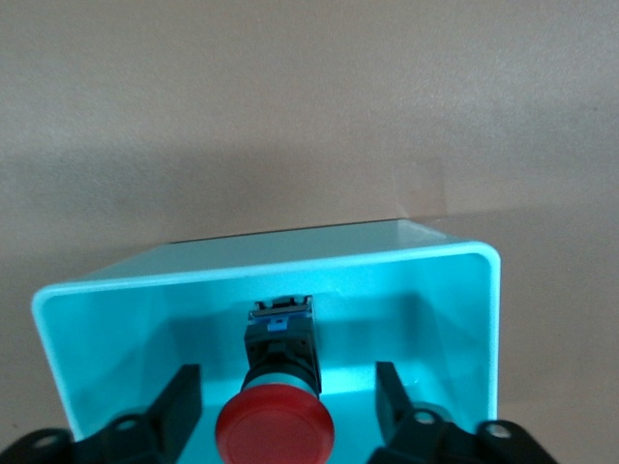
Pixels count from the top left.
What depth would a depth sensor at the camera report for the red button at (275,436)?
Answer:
Approx. 114 mm
